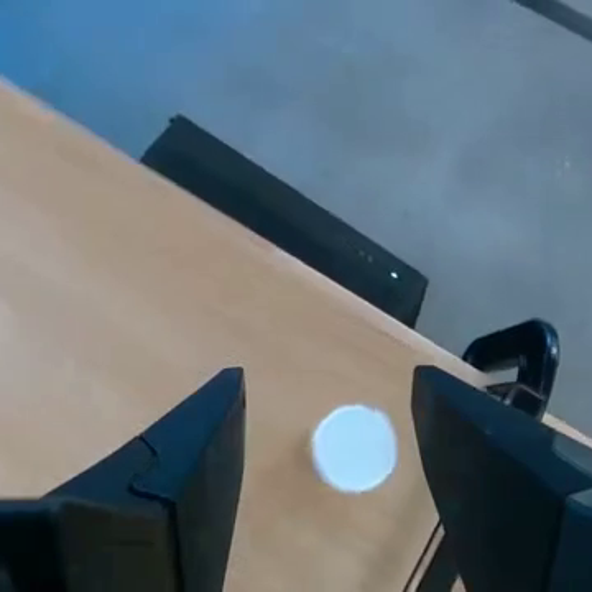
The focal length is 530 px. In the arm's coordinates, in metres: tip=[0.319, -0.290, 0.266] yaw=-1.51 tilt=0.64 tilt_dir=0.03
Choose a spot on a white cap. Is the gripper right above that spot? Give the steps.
White cap: pixel (354, 436)
Going straight down, the gripper lands at: (305, 419)
Error right in the picture ≈ 0.012 m
Error up in the picture ≈ -0.009 m
Picture right, in the arm's axes = (cos(yaw), sin(yaw)) = (cos(-1.51), sin(-1.51)) = (0.061, -0.998)
Picture up, in the arm's axes = (-sin(yaw), cos(yaw)) = (0.998, 0.061)
Move = error right × picture right + error up × picture up = 0.012 × (0.061, -0.998) + (-0.009) × (0.998, 0.061) = (-0.008, -0.013) m
New position = tip + move = (0.319, -0.290) + (-0.008, -0.013) = (0.311, -0.303) m
Length of the move = √((-0.008)² + (-0.013)²) = 0.015 m
Lined up (within 0.02 m)? 0.015 < 0.02, so yes
